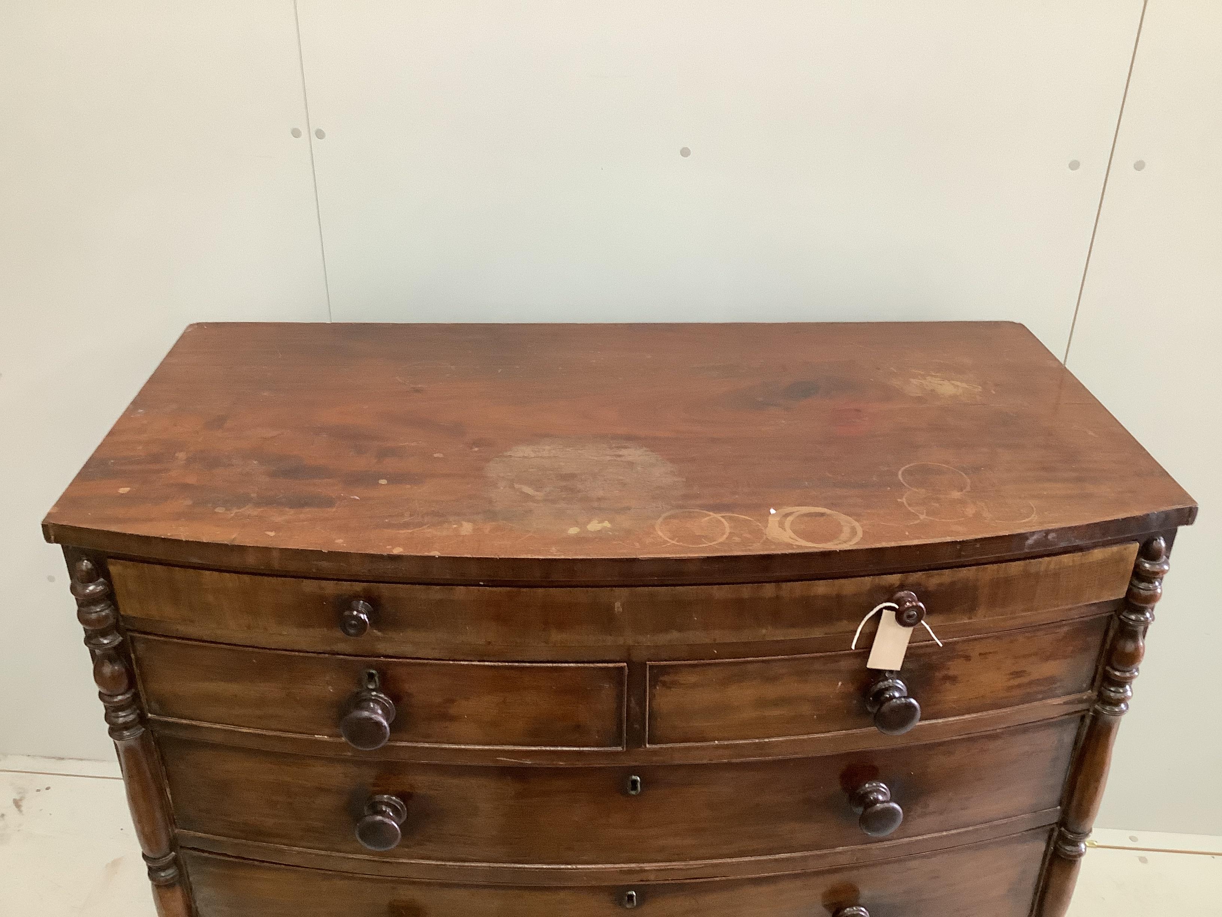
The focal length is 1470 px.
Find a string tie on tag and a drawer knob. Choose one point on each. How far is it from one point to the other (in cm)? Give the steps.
String tie on tag: pixel (886, 609), depth ≈ 140.9 cm
Drawer knob: pixel (368, 716), depth ≈ 141.6 cm
Offset across the image ≈ 50.8 cm
Depth offset = 141.6 − 140.9 = 0.7 cm
Distance = √(offset across the image² + depth offset²) = √(50.8² + 0.7²) = 50.8 cm
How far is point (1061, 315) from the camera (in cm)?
189.9
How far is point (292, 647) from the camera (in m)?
1.427
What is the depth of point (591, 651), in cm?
141.3
